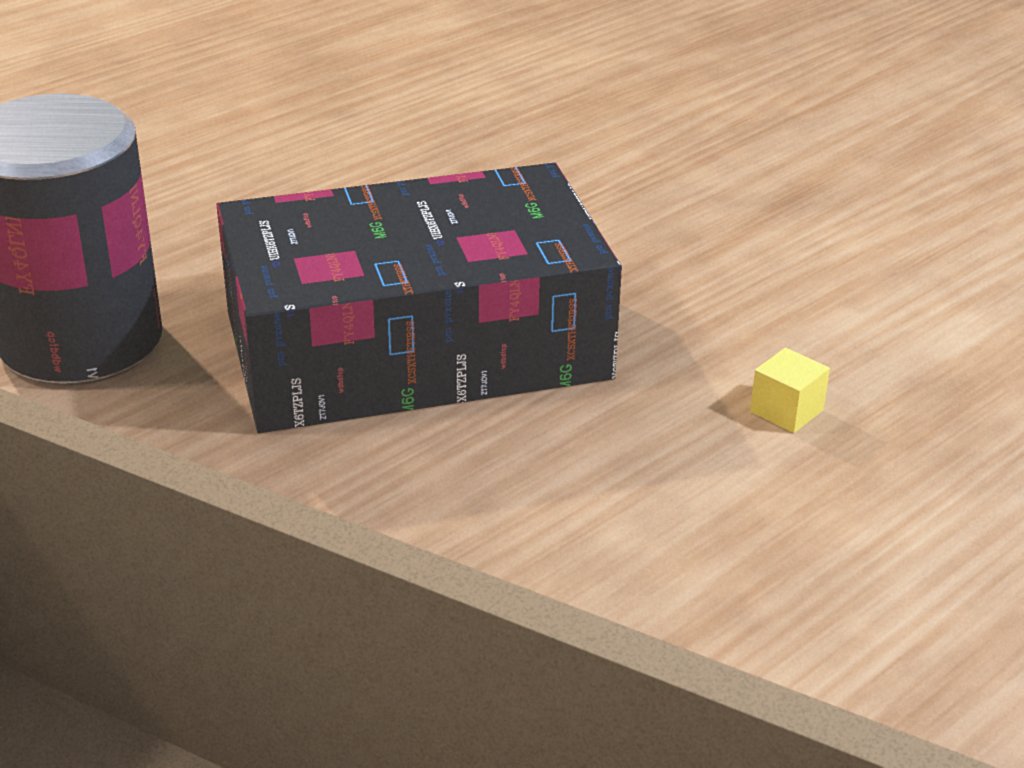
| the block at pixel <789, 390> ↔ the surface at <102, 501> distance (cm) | 31 |
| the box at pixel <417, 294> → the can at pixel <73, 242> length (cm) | 15 |
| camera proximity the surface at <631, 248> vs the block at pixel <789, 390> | block at pixel <789, 390> |
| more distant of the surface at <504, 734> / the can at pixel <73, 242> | can at pixel <73, 242> |
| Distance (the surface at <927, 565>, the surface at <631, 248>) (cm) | 26 |
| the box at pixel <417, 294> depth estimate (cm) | 67 |
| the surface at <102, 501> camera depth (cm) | 49 |
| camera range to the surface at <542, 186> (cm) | 75 |
